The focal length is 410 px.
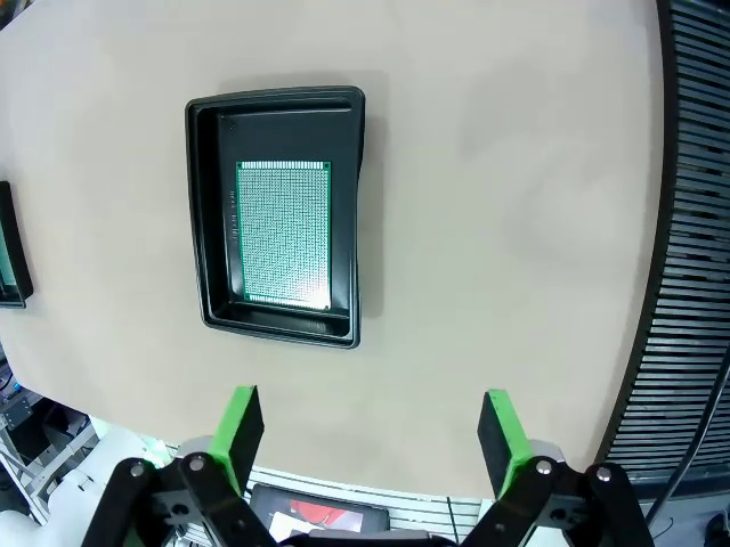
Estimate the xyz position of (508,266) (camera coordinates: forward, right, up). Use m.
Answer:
(0.287, 0.105, 0.014)

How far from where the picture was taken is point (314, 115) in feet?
0.919

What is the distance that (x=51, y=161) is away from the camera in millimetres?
357

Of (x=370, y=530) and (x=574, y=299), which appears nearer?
(x=574, y=299)

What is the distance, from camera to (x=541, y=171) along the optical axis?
25.7 centimetres

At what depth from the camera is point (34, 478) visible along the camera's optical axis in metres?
1.298

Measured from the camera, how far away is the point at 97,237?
37.4cm

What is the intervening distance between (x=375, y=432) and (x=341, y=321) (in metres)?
0.123

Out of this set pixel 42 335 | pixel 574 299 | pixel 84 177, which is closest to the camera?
pixel 574 299

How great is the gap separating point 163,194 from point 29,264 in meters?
0.302

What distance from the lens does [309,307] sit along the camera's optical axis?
33.8 cm

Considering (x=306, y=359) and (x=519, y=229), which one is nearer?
(x=519, y=229)

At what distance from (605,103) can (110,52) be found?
43.1cm

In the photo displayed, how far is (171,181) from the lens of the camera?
1.078 feet

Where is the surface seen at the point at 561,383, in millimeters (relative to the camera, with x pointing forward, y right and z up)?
(308, 165, -82)

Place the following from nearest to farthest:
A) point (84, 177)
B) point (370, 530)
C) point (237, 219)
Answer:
1. point (237, 219)
2. point (84, 177)
3. point (370, 530)

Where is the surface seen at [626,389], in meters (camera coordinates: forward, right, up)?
(0.281, 0.217, -0.086)

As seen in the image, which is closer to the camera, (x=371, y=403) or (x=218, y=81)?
(x=218, y=81)

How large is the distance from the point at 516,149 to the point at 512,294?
4.20 inches

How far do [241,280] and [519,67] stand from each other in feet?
0.912

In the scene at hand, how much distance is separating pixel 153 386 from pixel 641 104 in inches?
21.73

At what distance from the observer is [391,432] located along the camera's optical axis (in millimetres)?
367

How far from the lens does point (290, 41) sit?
10.38 inches
